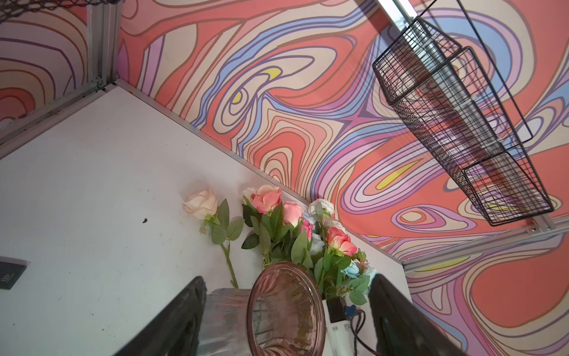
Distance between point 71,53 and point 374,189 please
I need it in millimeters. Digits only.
786
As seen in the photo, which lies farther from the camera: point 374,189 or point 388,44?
point 374,189
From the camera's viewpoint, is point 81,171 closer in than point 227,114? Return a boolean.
true
